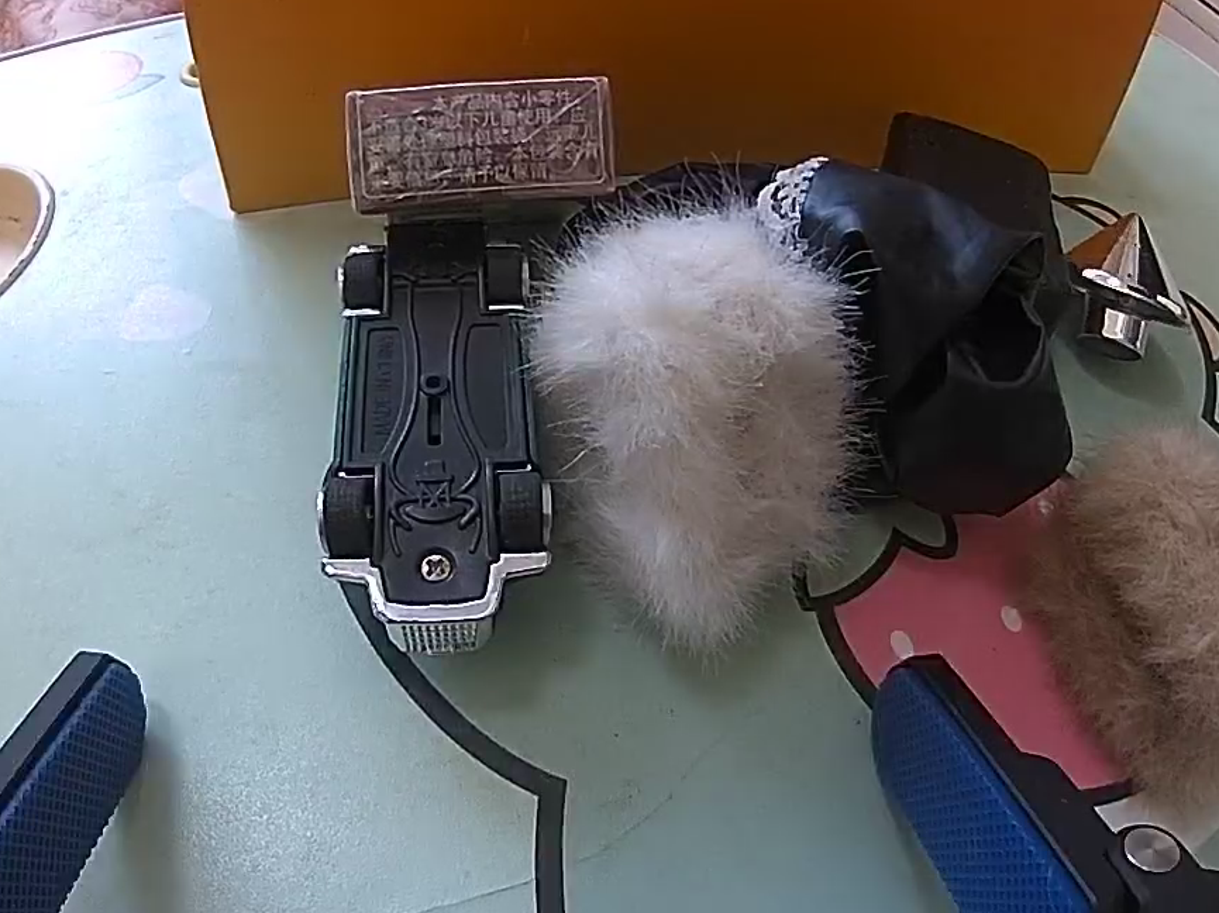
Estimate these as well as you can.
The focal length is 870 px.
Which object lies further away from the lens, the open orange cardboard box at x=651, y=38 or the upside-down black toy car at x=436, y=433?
The open orange cardboard box
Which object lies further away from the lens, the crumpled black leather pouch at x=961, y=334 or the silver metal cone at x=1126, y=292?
The silver metal cone
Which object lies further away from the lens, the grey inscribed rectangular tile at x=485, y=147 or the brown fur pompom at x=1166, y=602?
The grey inscribed rectangular tile
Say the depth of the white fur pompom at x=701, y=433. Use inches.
4 in
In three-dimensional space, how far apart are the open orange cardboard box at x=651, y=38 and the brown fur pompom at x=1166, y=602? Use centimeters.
13 cm
